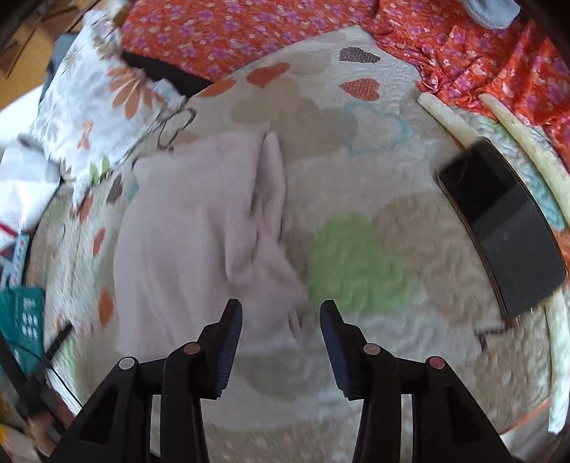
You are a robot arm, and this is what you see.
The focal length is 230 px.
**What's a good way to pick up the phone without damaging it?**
Grip its edges gently, avoiding the screen.

**What is the distance between the camera and pixel (313, 416)? Answer in cm. Format: JSON**
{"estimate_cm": 13.2}

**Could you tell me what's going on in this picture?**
Two dark gripper fingers reach over a bed-like surface with patterned fabric, where a loosely folded pale cloth and a black phone are lying.

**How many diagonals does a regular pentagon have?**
A regular pentagon has five diagonals.

**Depth to pixel (229, 163), please. Answer in cm. Format: JSON**
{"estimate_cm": 21.9}

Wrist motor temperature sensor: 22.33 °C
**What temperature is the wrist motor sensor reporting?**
22.33 °C

**Depth of the pale pink garment at (195, 227) from the viewer? Answer in cm. Format: JSON**
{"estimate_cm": 18.3}

**At what distance from the camera does pixel (340, 369) appear? Answer in cm. Format: JSON**
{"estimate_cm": 7.2}

